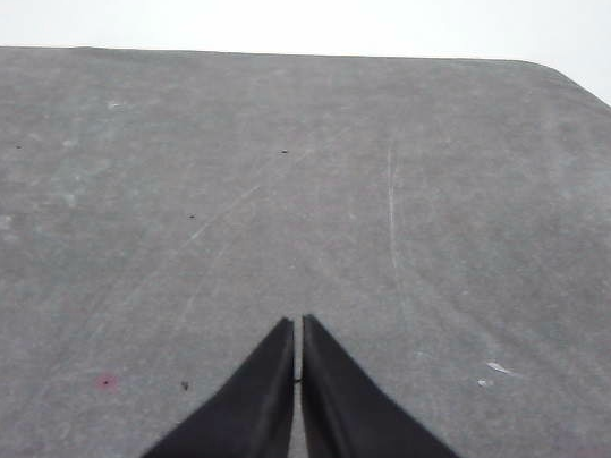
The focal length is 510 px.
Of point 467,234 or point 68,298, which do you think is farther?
point 467,234

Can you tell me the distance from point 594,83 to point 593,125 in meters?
0.231

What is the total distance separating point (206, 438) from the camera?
2.93 inches

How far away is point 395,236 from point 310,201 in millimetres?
71

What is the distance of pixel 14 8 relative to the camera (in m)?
0.627

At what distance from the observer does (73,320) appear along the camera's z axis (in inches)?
10.86

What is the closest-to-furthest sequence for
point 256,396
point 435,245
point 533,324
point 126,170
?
point 256,396
point 533,324
point 435,245
point 126,170

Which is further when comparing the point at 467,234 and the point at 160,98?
the point at 160,98

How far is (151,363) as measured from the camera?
25.6cm

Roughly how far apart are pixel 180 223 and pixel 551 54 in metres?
0.590

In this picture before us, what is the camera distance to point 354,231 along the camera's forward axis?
0.357 m

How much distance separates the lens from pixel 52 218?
350 millimetres

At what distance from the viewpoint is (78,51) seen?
64.5 centimetres

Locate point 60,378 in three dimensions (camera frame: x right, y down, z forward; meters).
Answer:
(-0.117, 0.071, 0.246)

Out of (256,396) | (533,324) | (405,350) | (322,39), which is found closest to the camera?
(256,396)

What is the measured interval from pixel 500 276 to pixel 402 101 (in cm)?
29.4

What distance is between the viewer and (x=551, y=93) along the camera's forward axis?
611mm

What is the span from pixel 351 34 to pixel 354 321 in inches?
19.31

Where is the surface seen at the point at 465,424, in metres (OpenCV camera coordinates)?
(0.073, 0.089, 0.240)

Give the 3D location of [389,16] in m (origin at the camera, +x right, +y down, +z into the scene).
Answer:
(0.109, -0.275, 0.659)

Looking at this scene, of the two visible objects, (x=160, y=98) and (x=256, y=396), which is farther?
(x=160, y=98)

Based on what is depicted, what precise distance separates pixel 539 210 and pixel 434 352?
18.2 centimetres

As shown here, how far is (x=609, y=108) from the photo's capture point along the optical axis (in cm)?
58.1
